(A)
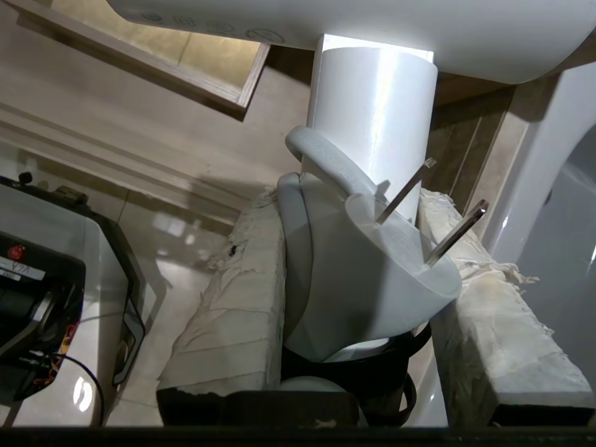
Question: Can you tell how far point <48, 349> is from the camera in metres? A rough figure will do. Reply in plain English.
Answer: 0.90m.

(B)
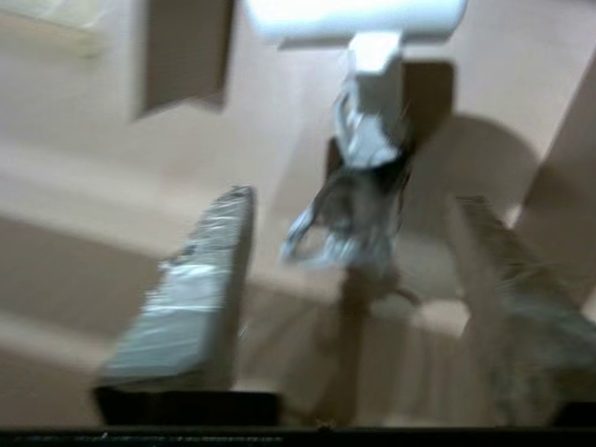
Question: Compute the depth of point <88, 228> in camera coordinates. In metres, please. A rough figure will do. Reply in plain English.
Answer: I'd say 0.38m.

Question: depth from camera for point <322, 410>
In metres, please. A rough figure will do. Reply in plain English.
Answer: I'd estimate 0.27m.

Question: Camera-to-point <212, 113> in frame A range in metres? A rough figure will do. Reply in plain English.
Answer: Depth: 0.83m.

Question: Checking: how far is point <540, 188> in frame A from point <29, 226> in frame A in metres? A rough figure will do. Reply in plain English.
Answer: It's about 0.94m.

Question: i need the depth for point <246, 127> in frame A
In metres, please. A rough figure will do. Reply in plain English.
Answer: Close to 0.85m.

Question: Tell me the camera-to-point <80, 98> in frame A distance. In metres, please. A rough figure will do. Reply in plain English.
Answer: Maybe 0.78m.

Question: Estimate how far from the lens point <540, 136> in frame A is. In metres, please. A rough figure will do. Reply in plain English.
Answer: 0.61m or so.

